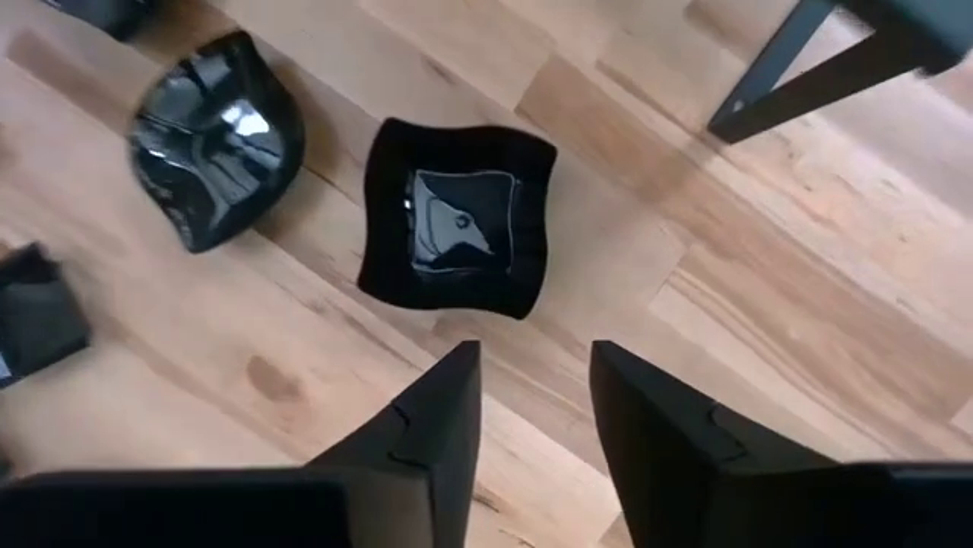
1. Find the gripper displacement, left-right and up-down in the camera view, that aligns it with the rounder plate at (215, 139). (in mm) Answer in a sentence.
152 mm to the left and 33 mm up should do it.
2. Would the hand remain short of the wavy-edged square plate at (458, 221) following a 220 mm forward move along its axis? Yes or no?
no
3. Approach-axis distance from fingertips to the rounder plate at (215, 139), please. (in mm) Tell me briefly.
About 157 mm along the axis.
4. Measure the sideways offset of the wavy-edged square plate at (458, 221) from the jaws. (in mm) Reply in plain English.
For the wavy-edged square plate at (458, 221): 31 mm to the left.
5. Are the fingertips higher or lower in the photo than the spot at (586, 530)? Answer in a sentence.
In the photo, the fingertips appear higher than the spot at (586, 530).
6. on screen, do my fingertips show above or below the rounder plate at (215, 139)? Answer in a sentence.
In the image, the fingertips are below the rounder plate at (215, 139).
